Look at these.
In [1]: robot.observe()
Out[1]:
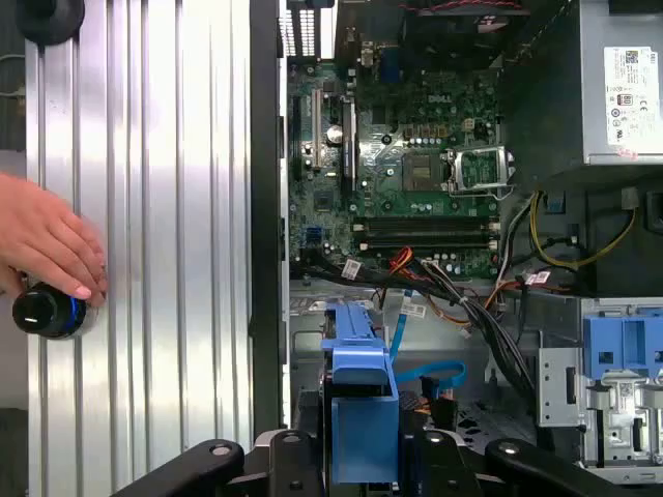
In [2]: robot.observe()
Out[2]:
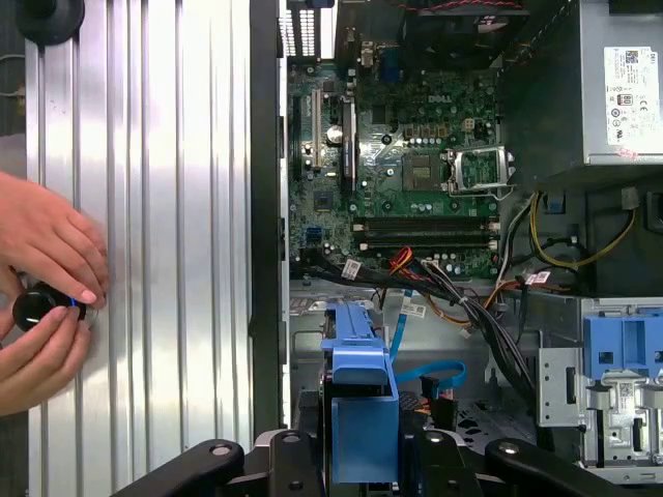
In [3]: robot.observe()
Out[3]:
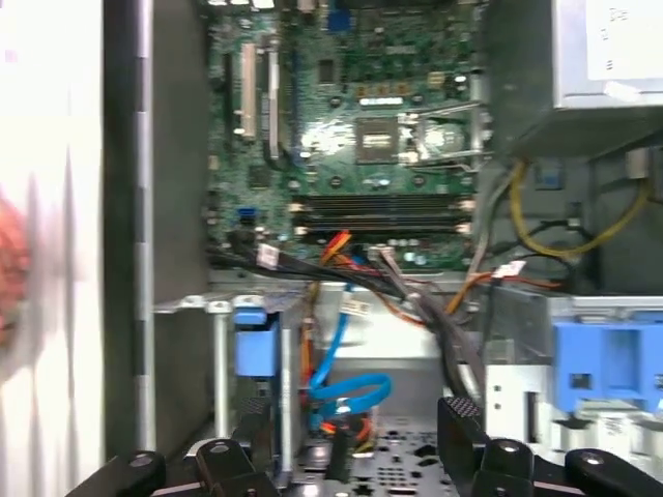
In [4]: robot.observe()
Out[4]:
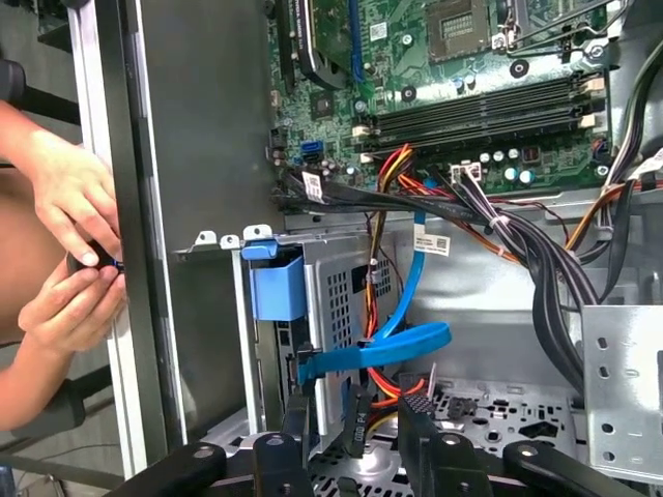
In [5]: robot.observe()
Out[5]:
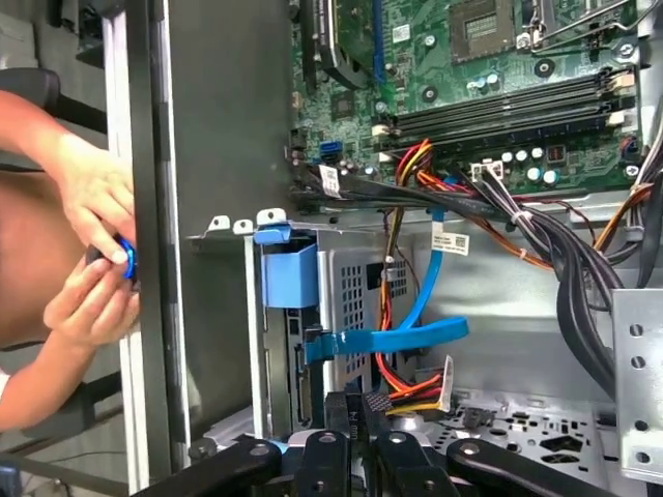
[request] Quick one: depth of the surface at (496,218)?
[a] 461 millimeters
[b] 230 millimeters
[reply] b
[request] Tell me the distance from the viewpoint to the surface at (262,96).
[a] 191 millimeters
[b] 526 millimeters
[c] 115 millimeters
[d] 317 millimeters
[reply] d
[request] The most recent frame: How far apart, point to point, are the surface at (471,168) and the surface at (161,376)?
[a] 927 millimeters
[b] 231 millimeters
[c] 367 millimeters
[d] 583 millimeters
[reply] b
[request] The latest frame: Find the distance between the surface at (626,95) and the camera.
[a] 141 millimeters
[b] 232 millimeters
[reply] b
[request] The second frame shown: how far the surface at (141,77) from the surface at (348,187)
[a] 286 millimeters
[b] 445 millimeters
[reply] a
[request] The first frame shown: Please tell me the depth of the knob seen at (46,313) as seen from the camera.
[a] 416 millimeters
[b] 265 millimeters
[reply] a
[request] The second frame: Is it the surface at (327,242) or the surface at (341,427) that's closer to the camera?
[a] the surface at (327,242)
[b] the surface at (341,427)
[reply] b
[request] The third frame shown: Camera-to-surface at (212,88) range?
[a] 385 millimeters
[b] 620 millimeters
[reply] a
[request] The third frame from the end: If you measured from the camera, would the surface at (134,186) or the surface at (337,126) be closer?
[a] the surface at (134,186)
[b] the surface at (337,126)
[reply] a
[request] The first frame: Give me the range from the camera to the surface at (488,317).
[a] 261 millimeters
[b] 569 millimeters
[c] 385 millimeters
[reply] c
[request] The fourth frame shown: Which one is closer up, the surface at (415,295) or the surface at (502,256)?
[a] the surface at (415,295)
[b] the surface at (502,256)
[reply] b
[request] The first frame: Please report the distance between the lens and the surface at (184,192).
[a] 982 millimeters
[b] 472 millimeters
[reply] b
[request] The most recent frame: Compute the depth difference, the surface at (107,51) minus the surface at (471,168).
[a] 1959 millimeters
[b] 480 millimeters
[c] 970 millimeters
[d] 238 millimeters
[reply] d
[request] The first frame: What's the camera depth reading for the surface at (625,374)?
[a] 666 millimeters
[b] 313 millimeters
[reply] b
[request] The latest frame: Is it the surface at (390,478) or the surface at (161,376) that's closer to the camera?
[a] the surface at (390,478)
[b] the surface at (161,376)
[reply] a
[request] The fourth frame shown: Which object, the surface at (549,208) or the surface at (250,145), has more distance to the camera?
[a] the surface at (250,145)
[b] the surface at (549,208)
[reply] a
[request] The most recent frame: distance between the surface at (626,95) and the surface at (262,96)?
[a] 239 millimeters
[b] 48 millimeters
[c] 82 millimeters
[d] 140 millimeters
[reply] a
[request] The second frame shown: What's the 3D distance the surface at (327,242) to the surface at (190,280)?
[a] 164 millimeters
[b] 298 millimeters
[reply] a
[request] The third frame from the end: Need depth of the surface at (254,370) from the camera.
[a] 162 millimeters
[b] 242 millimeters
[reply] b
